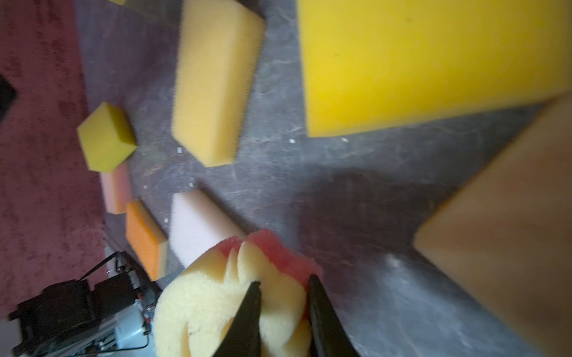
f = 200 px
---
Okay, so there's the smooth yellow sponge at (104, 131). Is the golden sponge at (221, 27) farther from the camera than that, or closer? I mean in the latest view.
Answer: closer
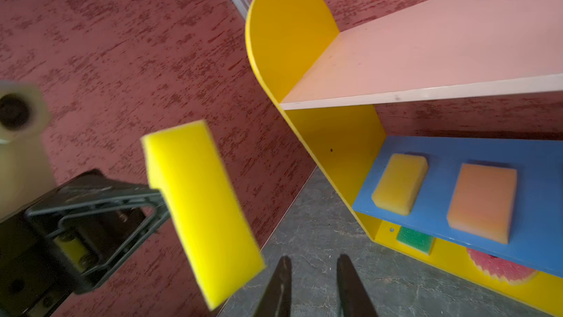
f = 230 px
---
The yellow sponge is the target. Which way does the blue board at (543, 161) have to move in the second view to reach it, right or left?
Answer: left
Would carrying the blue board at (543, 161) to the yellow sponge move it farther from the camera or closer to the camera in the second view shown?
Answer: closer
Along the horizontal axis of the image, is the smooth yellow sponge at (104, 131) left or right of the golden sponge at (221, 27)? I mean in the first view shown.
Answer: left
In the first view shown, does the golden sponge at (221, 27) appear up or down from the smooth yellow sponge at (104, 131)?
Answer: up
